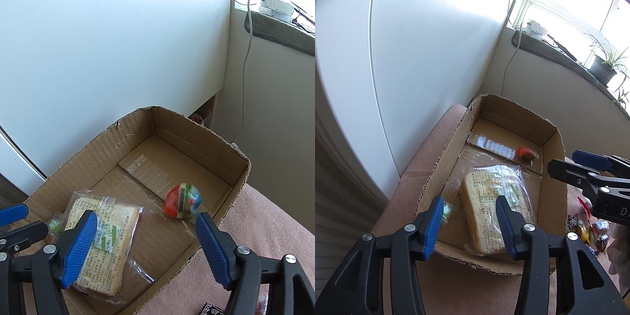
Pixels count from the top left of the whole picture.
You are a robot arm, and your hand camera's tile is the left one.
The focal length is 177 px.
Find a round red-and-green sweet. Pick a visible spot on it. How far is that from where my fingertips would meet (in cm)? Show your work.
Where the fingertips would meet: at (146, 217), depth ≈ 12.9 cm
Round red-and-green sweet: at (182, 201), depth ≈ 19.1 cm
Ahead = object depth - fingertip depth = 19.1 - 12.9 = 6.2 cm
Right of the fingertips ≈ 4.1 cm
Down from the fingertips ≈ 0.0 cm
Total distance = sqrt(ahead^2 + right^2 + down^2) = sqrt(6.2^2 + 4.1^2 + 0.0^2) = 7.4 cm
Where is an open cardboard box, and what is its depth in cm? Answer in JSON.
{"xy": [89, 165], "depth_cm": 22.8}
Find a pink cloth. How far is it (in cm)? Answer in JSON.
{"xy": [273, 217], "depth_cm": 18.7}
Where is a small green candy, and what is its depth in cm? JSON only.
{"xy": [55, 224], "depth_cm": 21.0}
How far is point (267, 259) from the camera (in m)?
0.07
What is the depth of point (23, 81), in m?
0.15
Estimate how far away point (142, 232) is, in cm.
20.4
